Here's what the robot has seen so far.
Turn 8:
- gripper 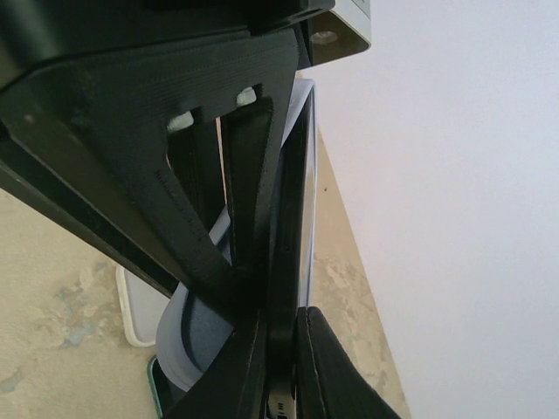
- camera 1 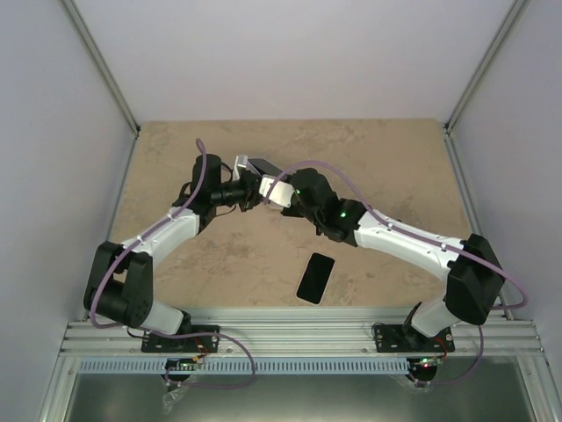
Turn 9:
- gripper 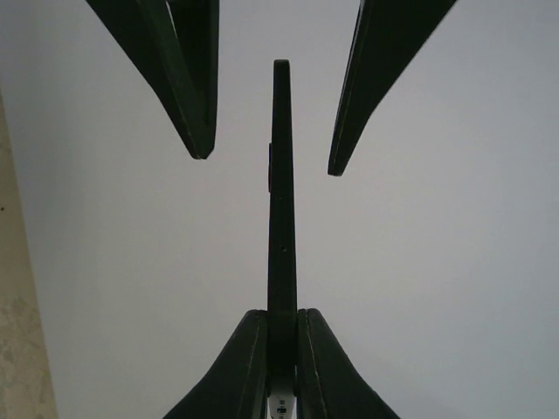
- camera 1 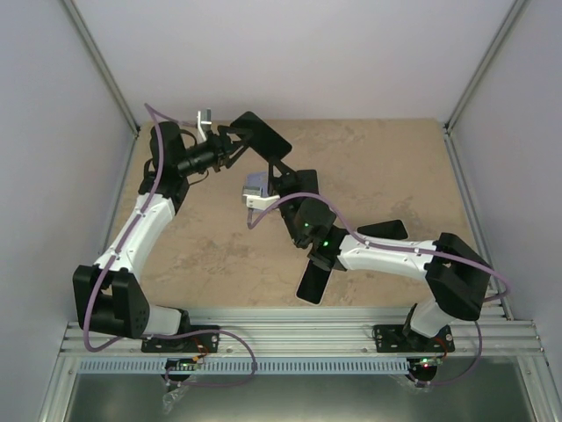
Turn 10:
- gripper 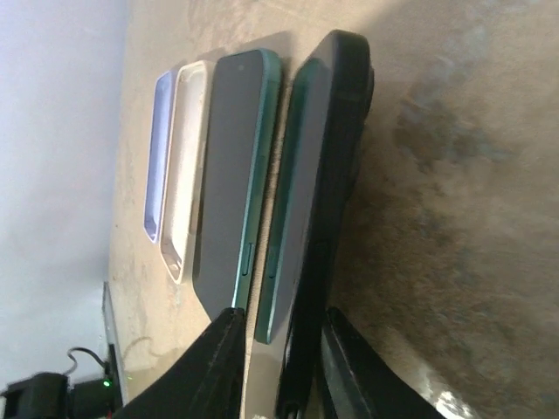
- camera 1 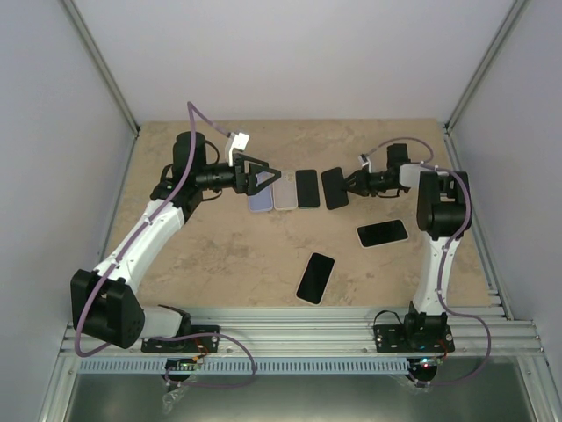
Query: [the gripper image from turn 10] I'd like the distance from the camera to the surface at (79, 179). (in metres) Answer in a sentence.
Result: Relative to the camera, the surface at (79, 179) sits at a depth of 0.730 m.
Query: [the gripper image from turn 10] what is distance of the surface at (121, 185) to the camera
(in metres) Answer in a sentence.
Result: The distance between the lens and the surface at (121, 185) is 0.608 m.
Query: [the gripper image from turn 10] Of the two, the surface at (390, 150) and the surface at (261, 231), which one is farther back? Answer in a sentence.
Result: Of the surface at (390, 150) and the surface at (261, 231), the camera is farther from the surface at (261, 231).
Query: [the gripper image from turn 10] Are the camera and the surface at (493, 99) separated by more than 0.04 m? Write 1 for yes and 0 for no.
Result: 1
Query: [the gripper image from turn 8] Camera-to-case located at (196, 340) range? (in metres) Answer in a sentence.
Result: The distance between the lens and the case located at (196, 340) is 0.088 m.
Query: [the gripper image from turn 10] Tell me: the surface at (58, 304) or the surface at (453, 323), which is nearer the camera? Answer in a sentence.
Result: In the depth comparison of the surface at (58, 304) and the surface at (453, 323), the closer one is the surface at (453, 323).
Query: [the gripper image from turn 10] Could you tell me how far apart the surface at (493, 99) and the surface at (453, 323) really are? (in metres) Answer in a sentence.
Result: distance from the surface at (493, 99) to the surface at (453, 323) is roughly 0.053 m
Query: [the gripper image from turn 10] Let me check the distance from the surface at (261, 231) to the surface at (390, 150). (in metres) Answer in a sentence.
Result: distance from the surface at (261, 231) to the surface at (390, 150) is roughly 0.079 m
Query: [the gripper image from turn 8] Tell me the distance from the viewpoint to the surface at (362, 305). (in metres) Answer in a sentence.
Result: The range from the camera to the surface at (362, 305) is 0.541 m.
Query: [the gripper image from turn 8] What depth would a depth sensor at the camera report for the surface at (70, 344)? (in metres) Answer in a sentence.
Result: Along the camera's viewing axis, the surface at (70, 344) is 0.247 m out.
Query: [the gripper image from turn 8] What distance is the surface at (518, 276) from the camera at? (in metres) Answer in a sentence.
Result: Along the camera's viewing axis, the surface at (518, 276) is 0.435 m out.
